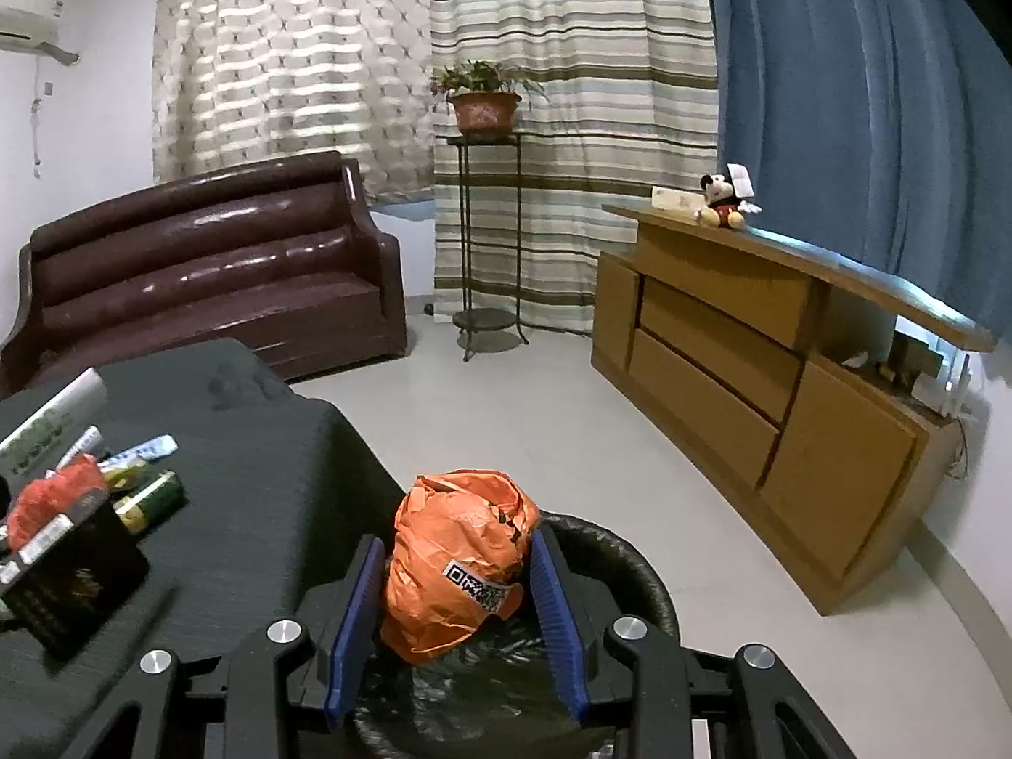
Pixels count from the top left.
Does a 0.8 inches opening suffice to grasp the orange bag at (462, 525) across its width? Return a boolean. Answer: False
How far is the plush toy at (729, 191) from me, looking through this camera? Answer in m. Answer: Approximately 0.955 meters
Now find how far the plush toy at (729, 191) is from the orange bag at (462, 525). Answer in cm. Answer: Approximately 135.5 centimeters
